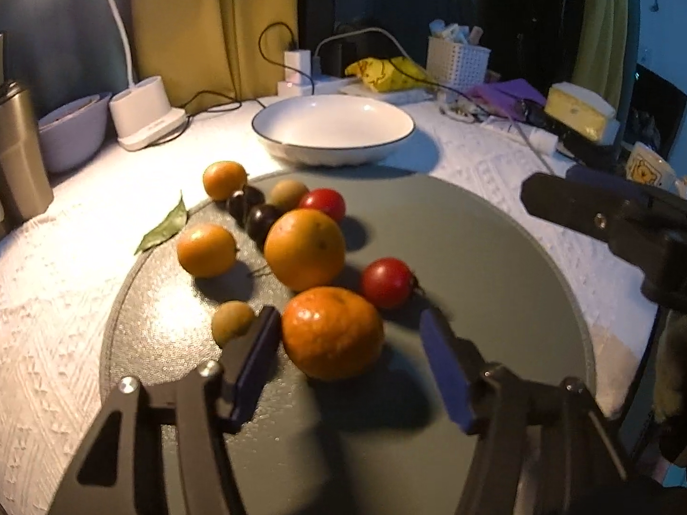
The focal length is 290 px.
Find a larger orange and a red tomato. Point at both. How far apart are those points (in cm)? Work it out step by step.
Larger orange: at (304, 248), depth ≈ 13.8 cm
Red tomato: at (387, 281), depth ≈ 14.1 cm
Difference across the image ≈ 4.3 cm
Depth difference = 14.1 - 13.8 = 0.3 cm
Straight-line distance = √(difference across the image² + depth difference²) = √(4.3² + 0.3²) = 4.3 cm
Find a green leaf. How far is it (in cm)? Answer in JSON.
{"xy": [165, 227], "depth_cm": 19.1}
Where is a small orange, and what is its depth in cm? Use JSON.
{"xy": [206, 251], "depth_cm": 14.7}
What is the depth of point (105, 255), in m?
0.167
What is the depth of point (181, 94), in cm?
37.1
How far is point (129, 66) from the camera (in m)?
0.266
